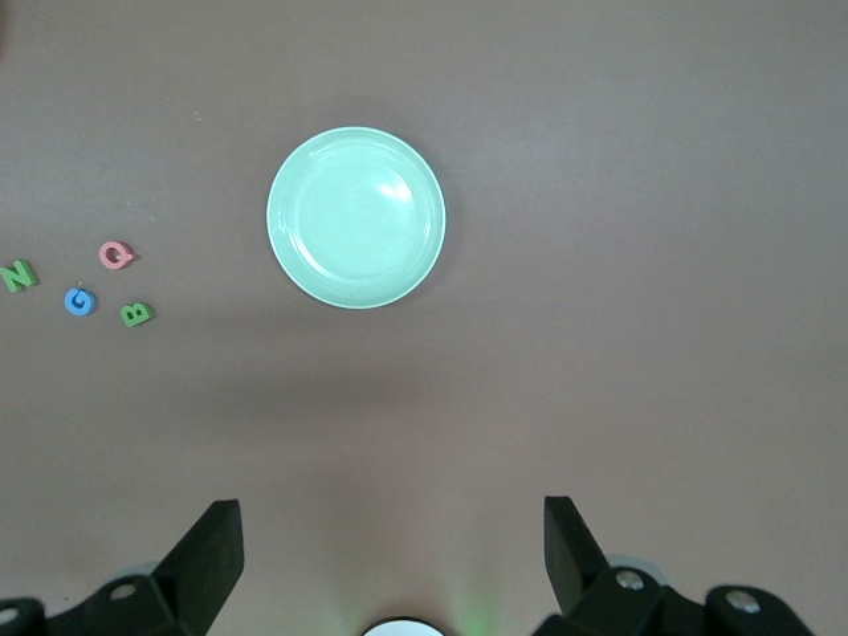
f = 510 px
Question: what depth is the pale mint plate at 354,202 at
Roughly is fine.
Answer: 59 centimetres

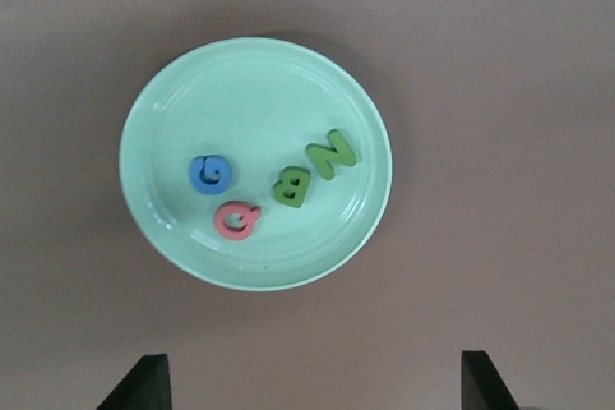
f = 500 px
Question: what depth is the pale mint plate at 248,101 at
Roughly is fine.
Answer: 37 centimetres

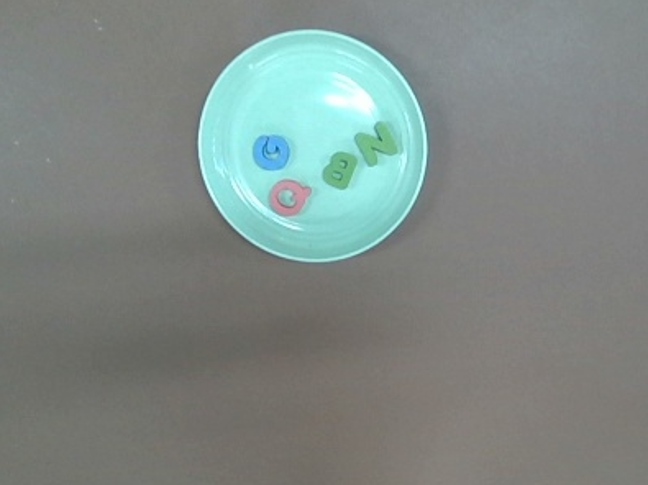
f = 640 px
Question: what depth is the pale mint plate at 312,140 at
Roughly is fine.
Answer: 57 centimetres

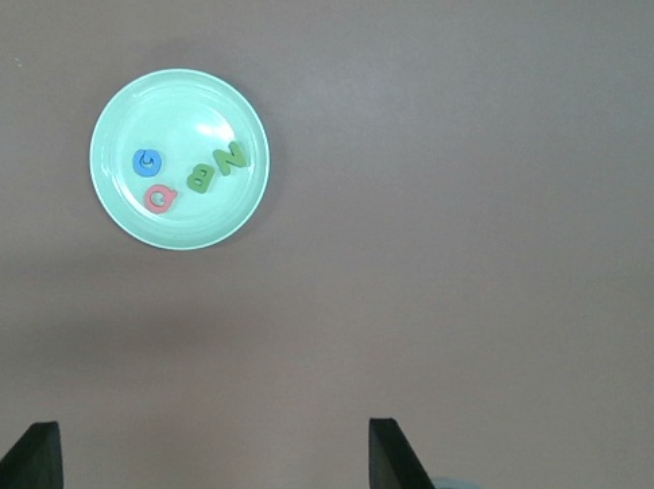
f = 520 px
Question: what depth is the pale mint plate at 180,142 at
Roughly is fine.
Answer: 59 centimetres

